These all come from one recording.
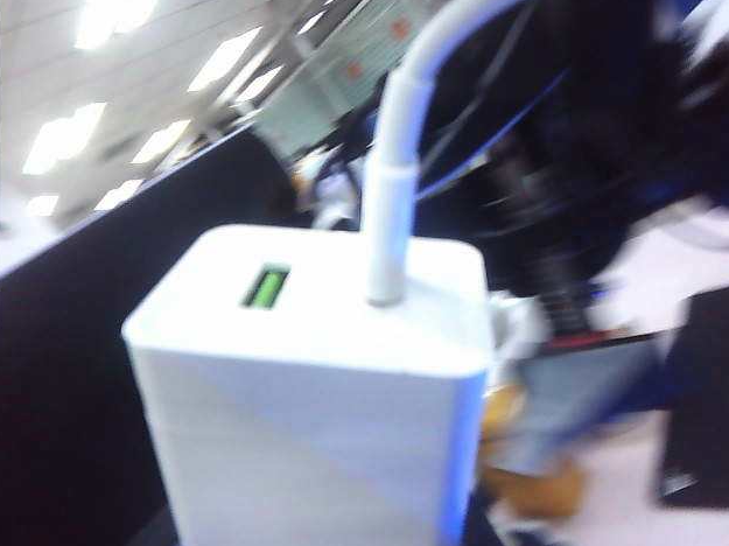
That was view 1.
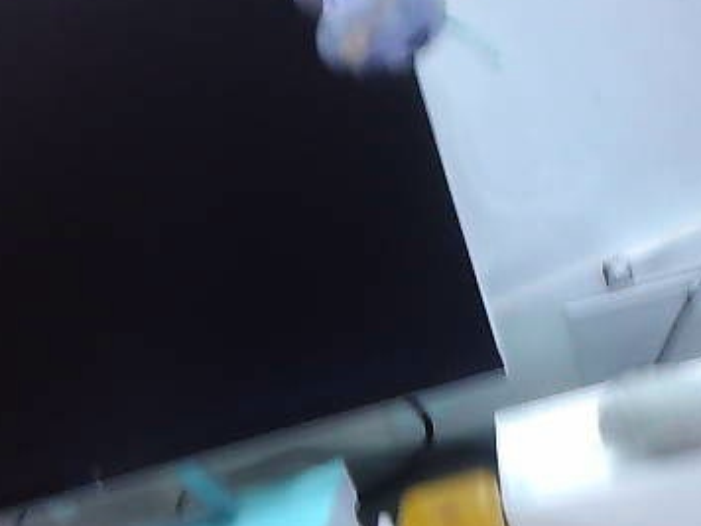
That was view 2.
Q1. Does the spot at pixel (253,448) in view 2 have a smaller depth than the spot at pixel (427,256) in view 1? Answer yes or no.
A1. no

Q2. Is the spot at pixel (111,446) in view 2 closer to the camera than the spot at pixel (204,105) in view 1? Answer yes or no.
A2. yes

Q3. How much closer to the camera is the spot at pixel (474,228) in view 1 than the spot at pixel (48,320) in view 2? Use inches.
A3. 13.0 inches

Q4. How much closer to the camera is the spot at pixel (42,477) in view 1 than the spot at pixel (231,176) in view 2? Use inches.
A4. 7.4 inches

